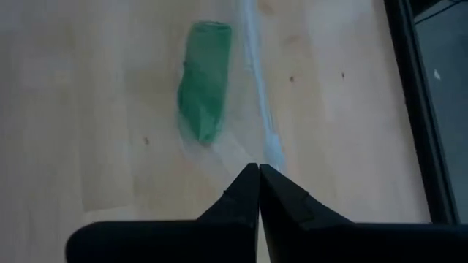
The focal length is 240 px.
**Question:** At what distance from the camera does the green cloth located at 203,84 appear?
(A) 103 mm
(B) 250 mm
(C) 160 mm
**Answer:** B

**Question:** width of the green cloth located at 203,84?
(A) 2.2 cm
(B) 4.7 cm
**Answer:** B

